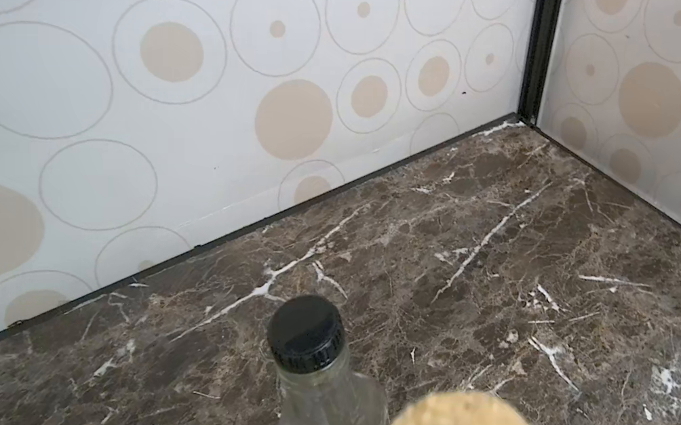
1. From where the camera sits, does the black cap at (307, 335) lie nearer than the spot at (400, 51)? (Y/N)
Y.
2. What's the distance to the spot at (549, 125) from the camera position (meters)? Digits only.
0.790
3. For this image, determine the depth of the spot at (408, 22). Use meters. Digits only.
0.623
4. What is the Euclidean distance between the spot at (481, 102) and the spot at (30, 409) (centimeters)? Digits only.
68.3
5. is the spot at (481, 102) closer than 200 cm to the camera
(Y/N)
Y.
